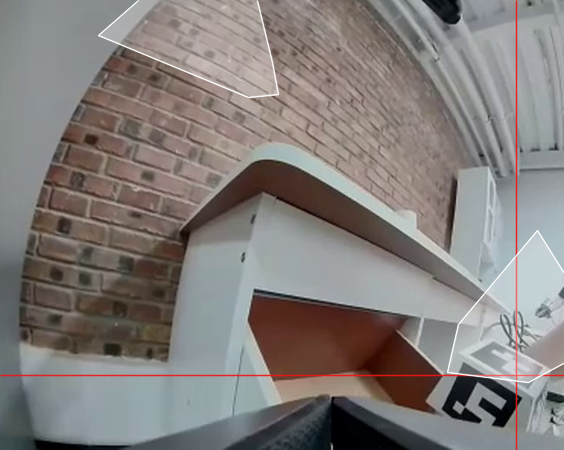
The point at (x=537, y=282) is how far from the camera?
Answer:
approx. 149.0 centimetres
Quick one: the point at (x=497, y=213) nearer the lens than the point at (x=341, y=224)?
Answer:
no
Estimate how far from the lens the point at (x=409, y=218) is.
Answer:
approx. 99.4 centimetres
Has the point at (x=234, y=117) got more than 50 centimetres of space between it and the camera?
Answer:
yes
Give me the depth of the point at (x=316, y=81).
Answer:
approx. 95.5 centimetres
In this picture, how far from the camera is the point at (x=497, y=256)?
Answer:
approx. 168.8 centimetres
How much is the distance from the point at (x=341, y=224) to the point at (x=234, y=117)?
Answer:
approx. 68.1 centimetres
